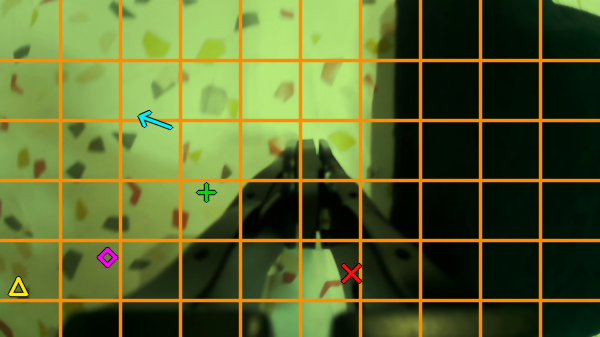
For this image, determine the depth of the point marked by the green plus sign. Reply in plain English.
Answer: In this image, the depth of the point marked by the green plus sign is roughly 4.5 inches.
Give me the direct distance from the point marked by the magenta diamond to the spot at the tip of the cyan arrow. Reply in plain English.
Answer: Going straight from the point marked by the magenta diamond to the spot at the tip of the cyan arrow covers 2.5 inches.
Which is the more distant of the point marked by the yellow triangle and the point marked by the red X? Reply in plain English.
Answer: From the camera's viewpoint, the farther of the point marked by the yellow triangle and the point marked by the red X is the point marked by the yellow triangle.
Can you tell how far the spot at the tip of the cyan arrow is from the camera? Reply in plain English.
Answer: The range from the camera to the spot at the tip of the cyan arrow is 4.5 inches.
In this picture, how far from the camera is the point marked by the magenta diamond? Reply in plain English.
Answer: The distance from the camera to the point marked by the magenta diamond comes out to 4.4 inches.
